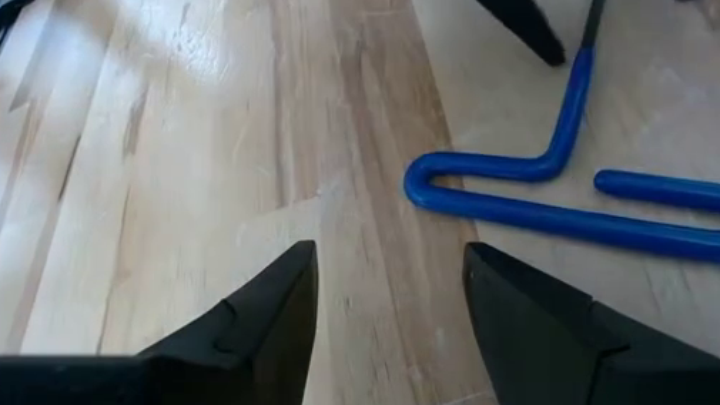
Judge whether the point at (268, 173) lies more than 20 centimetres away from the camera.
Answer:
no
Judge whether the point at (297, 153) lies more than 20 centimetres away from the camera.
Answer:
no
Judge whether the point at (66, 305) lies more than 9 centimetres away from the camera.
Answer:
yes
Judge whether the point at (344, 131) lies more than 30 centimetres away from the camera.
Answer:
no
